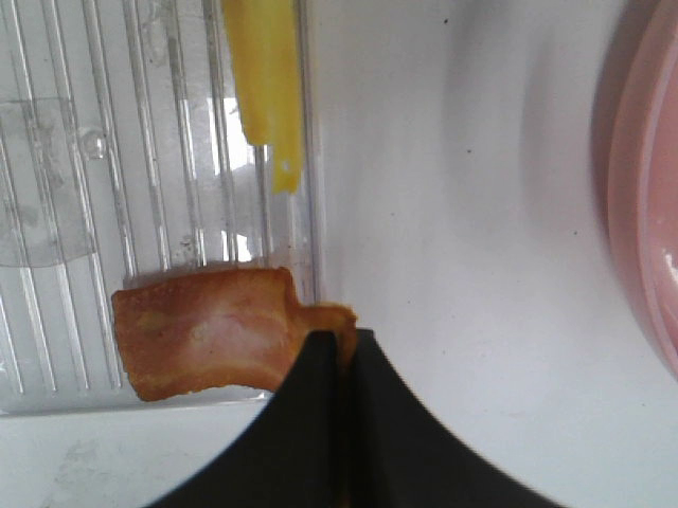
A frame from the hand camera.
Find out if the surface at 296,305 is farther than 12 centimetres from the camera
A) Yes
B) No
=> A) Yes
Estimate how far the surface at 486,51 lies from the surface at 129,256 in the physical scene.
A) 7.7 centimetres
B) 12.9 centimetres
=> B) 12.9 centimetres
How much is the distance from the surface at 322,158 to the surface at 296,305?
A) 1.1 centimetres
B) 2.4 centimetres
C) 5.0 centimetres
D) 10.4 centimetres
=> C) 5.0 centimetres
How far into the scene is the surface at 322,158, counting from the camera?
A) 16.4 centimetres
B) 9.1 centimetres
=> A) 16.4 centimetres
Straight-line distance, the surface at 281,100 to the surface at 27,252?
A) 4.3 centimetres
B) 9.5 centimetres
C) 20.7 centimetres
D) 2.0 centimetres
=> B) 9.5 centimetres
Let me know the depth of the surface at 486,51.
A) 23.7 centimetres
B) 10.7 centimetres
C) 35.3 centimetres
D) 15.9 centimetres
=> D) 15.9 centimetres
